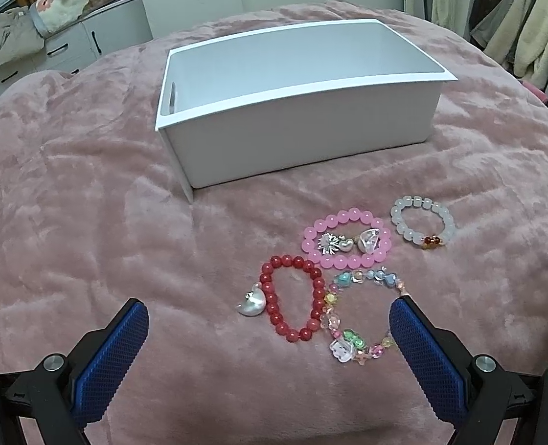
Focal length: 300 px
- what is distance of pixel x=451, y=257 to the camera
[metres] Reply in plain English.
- Looking through the camera, pixel x=451, y=257 is about 0.231 meters away.
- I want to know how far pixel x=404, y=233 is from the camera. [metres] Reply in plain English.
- Looking through the camera, pixel x=404, y=233 is about 0.255 meters away.
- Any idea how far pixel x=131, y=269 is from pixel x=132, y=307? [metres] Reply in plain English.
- The distance of pixel x=131, y=269 from pixel x=132, y=307 is about 0.167 meters.
